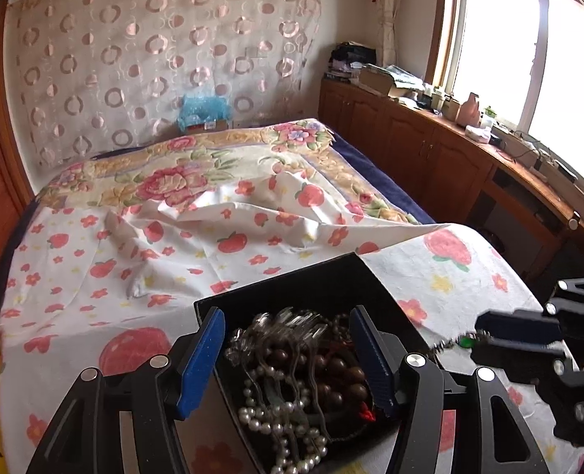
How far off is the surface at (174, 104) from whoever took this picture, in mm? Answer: 1490
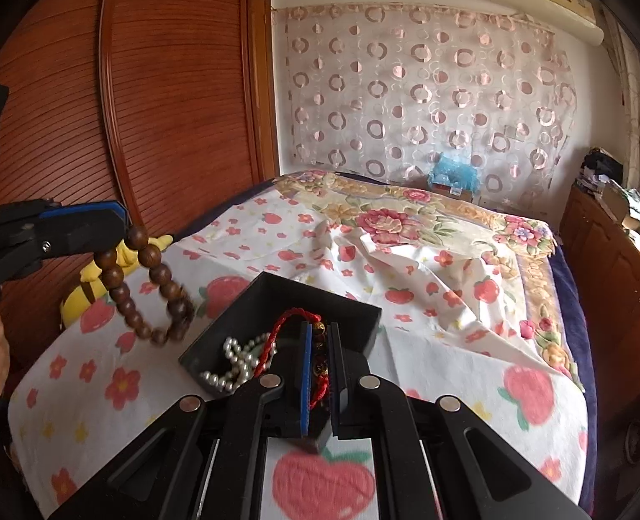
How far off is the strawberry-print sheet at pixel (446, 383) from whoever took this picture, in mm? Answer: 203
